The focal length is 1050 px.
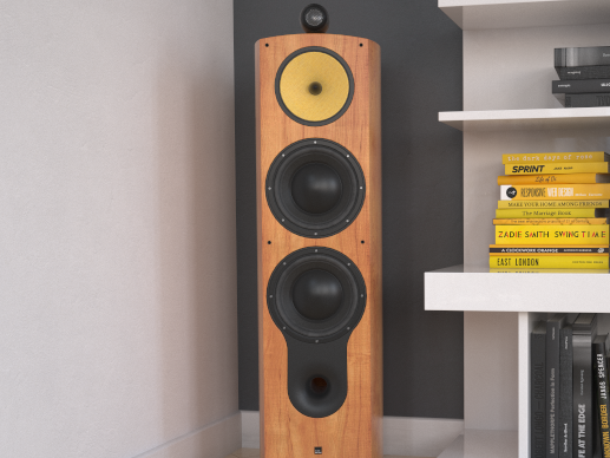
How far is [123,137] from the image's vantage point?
228 cm

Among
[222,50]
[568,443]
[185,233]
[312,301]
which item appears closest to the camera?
[568,443]

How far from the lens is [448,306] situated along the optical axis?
7.14 feet

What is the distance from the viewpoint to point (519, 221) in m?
2.36

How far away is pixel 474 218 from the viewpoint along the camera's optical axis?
261 centimetres

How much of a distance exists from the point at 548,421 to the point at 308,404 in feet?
1.73

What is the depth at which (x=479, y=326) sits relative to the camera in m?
2.60

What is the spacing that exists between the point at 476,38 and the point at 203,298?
940 millimetres

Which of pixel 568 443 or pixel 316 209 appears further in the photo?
pixel 316 209

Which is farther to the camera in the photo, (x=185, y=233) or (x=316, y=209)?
(x=185, y=233)

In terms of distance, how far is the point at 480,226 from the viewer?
2.60m

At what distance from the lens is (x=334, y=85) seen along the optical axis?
2.32m

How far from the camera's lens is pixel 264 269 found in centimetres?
232

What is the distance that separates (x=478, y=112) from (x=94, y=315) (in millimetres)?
926

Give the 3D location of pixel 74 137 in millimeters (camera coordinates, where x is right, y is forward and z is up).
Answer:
(-445, 2106, 177)

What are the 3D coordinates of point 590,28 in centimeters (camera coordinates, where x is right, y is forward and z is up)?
(69, 251, 49)

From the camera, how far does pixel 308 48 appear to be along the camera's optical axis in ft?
7.57

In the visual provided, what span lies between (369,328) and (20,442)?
77 centimetres

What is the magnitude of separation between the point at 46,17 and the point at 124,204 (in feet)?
1.45

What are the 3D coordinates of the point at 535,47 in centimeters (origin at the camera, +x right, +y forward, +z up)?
(57, 255, 45)

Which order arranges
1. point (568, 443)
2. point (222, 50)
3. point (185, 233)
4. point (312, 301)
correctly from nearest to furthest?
point (568, 443)
point (312, 301)
point (185, 233)
point (222, 50)

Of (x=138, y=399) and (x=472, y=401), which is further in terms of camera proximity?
(x=472, y=401)

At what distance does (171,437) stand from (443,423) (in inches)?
27.0
